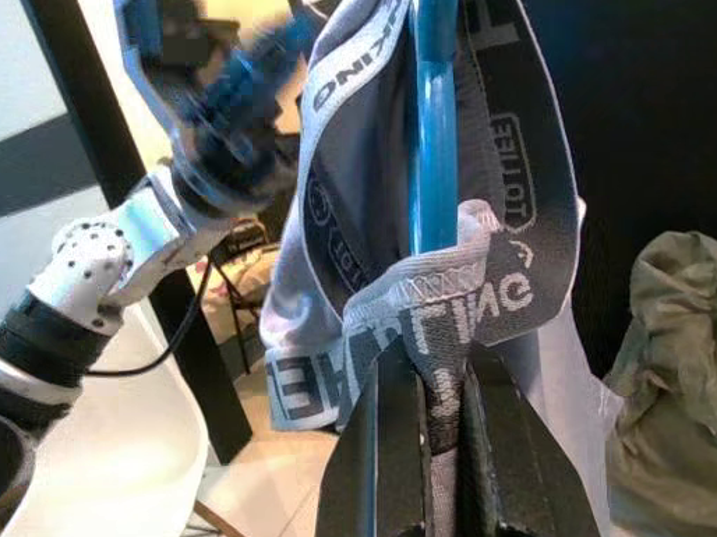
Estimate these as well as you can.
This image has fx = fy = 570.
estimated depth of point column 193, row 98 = 32.1 cm
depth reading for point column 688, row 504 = 97.8 cm
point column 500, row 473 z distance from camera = 6.9 cm
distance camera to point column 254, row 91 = 30.1 cm
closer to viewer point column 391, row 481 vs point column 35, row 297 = point column 391, row 481
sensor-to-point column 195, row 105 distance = 31.9 cm
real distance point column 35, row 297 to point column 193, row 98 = 15.9 cm
